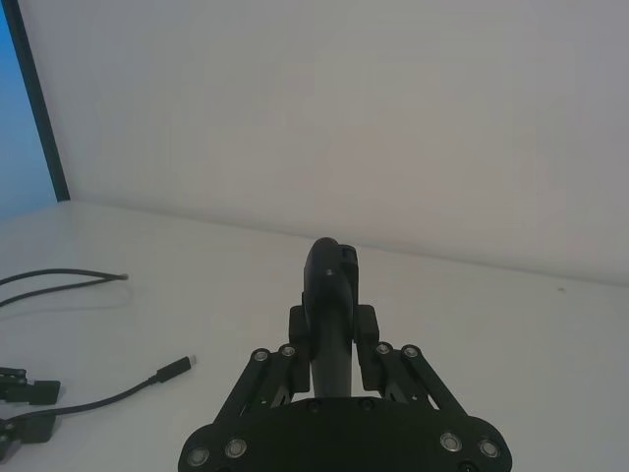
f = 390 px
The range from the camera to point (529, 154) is 18.5 inches.
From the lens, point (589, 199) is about 18.5 inches away.
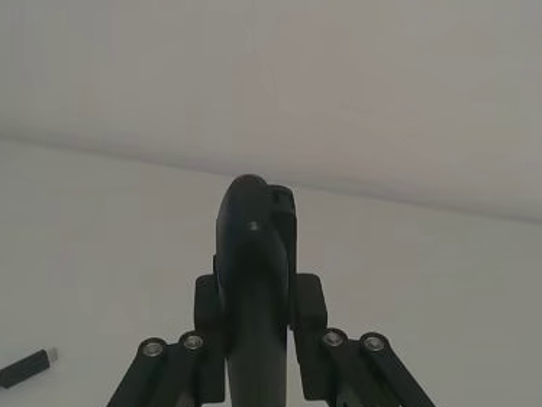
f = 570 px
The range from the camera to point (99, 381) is 13.3 inches.
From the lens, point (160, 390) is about 5.1 inches away.
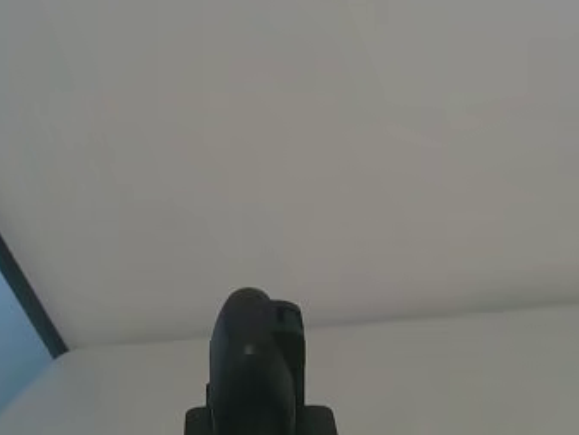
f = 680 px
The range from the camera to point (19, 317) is 31.4 inches.
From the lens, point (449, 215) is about 22.5 inches away.
